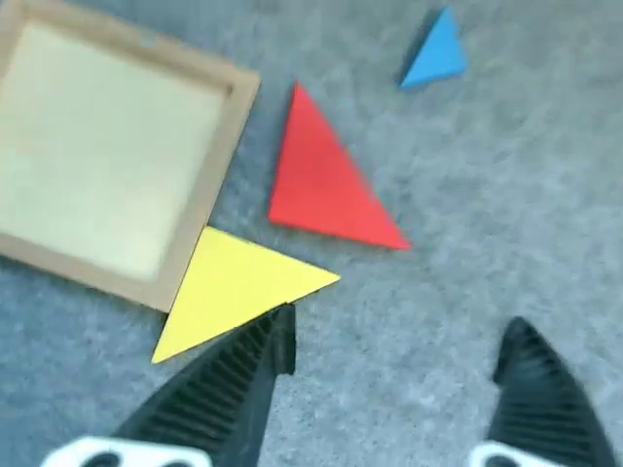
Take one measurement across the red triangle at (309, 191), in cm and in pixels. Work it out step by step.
True span ≈ 5.0 cm
Opposite edges: (270, 219), (354, 162)
Span in pixels = √((354 − 270)² + (219 − 162)²) = 102 px
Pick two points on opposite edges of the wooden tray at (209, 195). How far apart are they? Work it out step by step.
True span ≈ 11.8 cm
Opposite edges: (50, 271), (136, 26)
Span in pixels = √((136 − 50)² + (271 − 26)²) = 260 px
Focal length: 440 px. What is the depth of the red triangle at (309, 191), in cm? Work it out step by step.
Depth = focal length × true span / span in pixels = 440 × 5.0 / 102 = 21.6 cm
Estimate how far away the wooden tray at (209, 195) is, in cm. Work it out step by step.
Depth = focal length × true span / span in pixels = 440 × 11.8 / 260 = 20.0 cm
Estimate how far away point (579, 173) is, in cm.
22.8
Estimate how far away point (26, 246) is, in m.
0.196
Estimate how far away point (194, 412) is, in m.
0.085
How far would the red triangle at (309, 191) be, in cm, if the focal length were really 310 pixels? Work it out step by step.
Depth = focal length × true span / span in pixels = 310 × 5.0 / 102 = 15.2 cm
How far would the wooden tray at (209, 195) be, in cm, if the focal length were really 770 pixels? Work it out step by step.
Depth = focal length × true span / span in pixels = 770 × 11.8 / 260 = 34.9 cm
